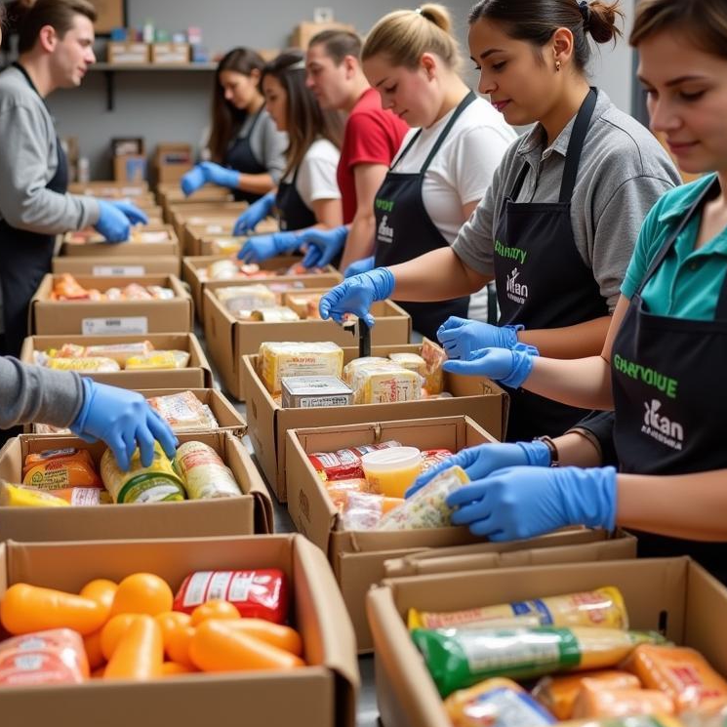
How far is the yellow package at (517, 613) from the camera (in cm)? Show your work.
Edges: (409, 609), (626, 608)
Real size ~ 24.4 cm
Apparent size = sqrt((626 - 409)**2 + (609 - 608)**2) = 217 px
Focal length ~ 1030 px
Distance from the camera = focal length * real size / apparent size = 1030 * 24.4 / 217 = 115.8 cm
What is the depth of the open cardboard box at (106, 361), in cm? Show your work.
Edges: (25, 360), (206, 356)
Real size ~ 36.9 cm
Apparent size = sqrt((206 - 25)**2 + (360 - 356)**2) = 181 px
Distance from the camera = focal length * real size / apparent size = 1030 * 36.9 / 181 = 210.0 cm
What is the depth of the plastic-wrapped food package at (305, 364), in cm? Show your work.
Edges: (259, 368), (343, 366)
Real size ~ 17.1 cm
Apparent size = sqrt((343 - 259)**2 + (368 - 366)**2) = 84 px
Distance from the camera = focal length * real size / apparent size = 1030 * 17.1 / 84 = 209.7 cm
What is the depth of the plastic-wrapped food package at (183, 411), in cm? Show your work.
Edges: (148, 400), (217, 429)
Real size ~ 13.7 cm
Apparent size = sqrt((217 - 148)**2 + (429 - 400)**2) = 75 px
Distance from the camera = focal length * real size / apparent size = 1030 * 13.7 / 75 = 188.1 cm
